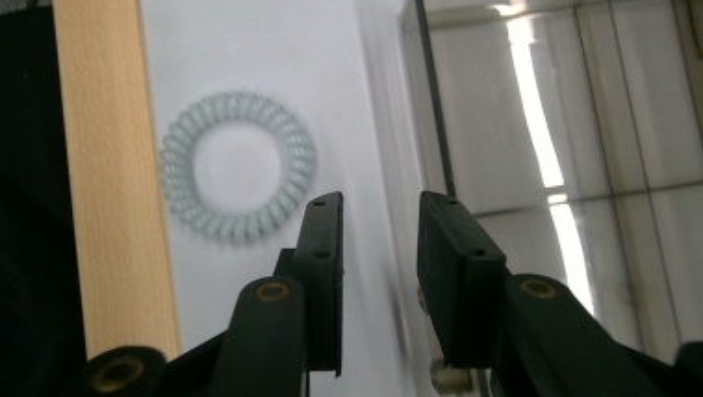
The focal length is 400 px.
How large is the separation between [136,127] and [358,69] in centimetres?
9.4

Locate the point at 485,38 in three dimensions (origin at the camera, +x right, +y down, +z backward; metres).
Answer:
(0.050, -0.061, -0.152)

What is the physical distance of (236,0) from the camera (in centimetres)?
14.9

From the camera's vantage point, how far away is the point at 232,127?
5.73 inches

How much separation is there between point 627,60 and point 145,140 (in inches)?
7.57

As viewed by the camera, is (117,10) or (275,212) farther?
(117,10)

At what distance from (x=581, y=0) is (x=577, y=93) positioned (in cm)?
3.7

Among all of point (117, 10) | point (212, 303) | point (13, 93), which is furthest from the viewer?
point (13, 93)

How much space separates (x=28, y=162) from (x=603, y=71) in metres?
0.294

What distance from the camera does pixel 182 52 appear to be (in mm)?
147

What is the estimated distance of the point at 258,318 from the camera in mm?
62

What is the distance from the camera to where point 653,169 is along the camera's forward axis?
0.493 feet

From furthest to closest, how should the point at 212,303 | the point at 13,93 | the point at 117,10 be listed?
the point at 13,93 → the point at 117,10 → the point at 212,303

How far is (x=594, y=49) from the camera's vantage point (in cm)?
15.3

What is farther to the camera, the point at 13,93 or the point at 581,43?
the point at 13,93

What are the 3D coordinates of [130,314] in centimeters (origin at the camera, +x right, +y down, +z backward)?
(-8.7, 4.6, -15.8)

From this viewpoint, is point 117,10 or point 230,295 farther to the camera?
point 117,10

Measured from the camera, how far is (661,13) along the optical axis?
6.10 inches

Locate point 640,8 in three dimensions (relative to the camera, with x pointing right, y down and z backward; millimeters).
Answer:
(112, -73, -155)

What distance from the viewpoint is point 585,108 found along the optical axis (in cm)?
15.1

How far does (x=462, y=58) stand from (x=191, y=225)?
0.117m

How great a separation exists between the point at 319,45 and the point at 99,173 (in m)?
0.103

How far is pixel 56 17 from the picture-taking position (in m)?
0.166
